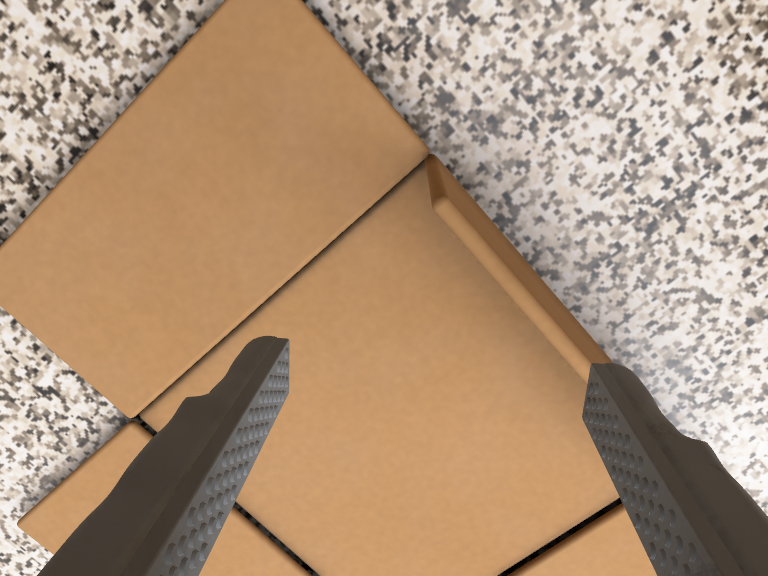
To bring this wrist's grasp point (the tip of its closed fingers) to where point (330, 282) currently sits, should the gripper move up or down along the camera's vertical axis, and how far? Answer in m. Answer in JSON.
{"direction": "up", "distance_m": 0.027}

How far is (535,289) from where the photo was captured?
218 mm

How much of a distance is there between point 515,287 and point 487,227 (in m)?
0.052

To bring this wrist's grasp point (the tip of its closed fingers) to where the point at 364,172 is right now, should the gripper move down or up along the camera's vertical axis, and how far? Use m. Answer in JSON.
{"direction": "up", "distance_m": 0.079}

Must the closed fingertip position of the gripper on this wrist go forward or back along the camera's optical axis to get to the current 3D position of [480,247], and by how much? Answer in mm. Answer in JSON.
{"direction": "forward", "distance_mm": 20}

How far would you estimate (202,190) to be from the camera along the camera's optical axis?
28.9cm

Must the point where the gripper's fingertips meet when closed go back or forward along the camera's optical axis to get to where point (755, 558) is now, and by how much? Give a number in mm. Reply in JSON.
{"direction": "back", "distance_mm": 75}

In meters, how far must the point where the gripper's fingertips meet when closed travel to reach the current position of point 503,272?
0.043

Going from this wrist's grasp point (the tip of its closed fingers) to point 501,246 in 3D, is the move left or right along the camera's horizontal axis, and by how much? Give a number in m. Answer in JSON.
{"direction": "right", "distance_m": 0.030}

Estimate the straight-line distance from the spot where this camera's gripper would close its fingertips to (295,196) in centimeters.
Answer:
15.1

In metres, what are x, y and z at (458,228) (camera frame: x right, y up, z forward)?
(0.023, 0.018, 0.184)

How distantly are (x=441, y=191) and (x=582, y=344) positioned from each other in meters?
0.082

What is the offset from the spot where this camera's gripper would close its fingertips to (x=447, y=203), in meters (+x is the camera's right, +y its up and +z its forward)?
(0.005, 0.050, 0.016)

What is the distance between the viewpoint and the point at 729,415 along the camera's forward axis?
329 millimetres

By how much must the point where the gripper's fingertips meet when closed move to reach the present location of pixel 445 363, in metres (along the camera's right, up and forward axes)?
(0.018, -0.015, 0.154)

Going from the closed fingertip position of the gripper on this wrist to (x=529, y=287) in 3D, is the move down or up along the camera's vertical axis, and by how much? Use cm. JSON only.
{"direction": "up", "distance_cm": 2.5}

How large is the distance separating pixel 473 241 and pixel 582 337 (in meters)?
0.093

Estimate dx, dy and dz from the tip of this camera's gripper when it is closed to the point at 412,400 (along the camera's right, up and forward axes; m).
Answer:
(0.001, -0.037, 0.162)

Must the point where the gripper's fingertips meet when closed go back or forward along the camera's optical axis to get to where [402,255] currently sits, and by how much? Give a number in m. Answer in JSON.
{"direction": "forward", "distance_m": 0.136}

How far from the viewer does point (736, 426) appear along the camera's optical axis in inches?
13.04
